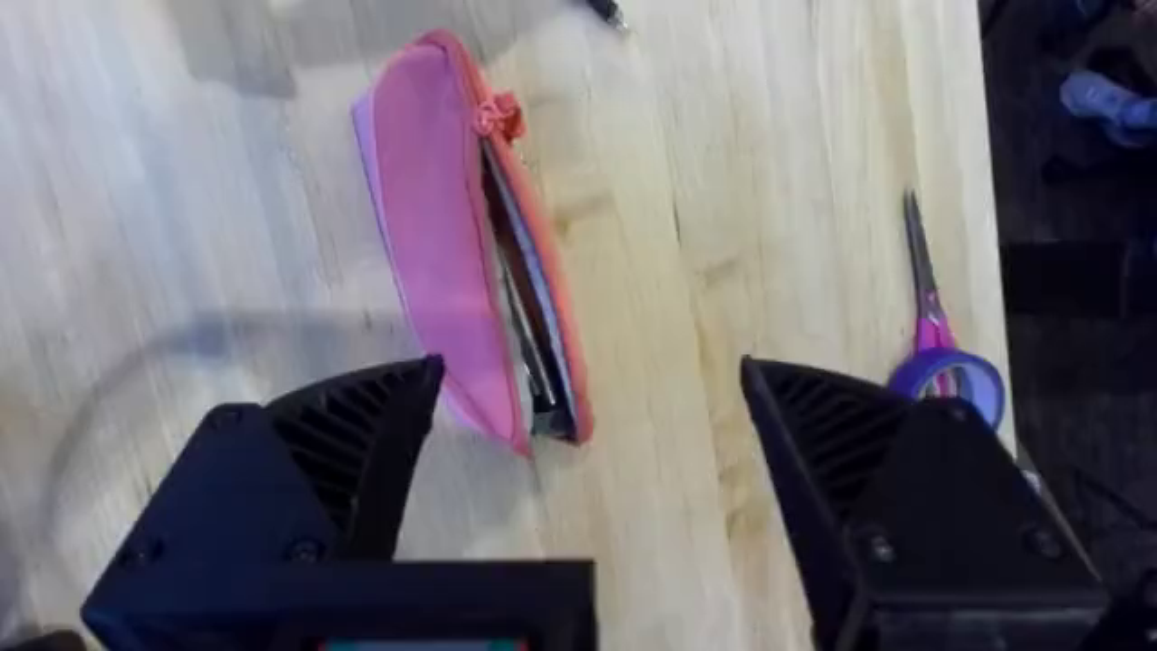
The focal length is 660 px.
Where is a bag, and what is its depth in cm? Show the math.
Location: (467, 234)
Endpoints: (416, 41), (524, 452)
Size in the image = √((524 − 416)² + (452 − 41)²) = 425 px
Physical size ≈ 21.5 cm
Distance = focal length × physical size / size in the image = 660 × 21.5 / 425 = 33.4 cm
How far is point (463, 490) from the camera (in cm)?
40.9
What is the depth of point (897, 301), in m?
0.536
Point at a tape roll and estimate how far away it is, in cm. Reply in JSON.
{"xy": [937, 360], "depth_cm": 52.1}
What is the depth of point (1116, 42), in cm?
196.3
